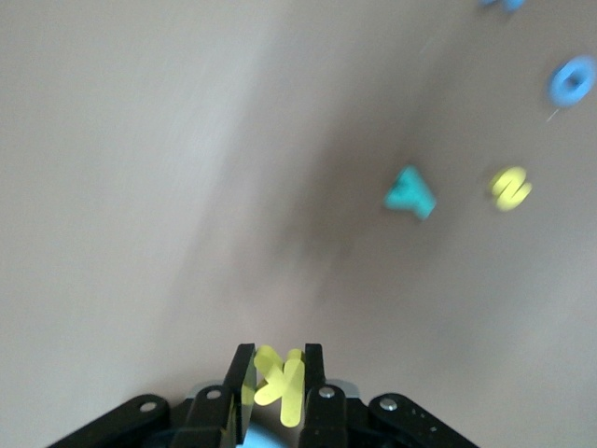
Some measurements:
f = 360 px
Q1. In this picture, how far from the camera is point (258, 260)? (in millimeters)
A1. 258 mm.

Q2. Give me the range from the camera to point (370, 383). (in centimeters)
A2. 29.5 cm.

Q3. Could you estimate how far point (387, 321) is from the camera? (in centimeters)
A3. 27.9 cm.

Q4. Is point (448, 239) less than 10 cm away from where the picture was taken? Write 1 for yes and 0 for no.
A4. 0

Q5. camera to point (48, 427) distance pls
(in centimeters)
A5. 29.2 cm.

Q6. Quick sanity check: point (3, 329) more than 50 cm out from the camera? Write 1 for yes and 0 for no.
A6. 0

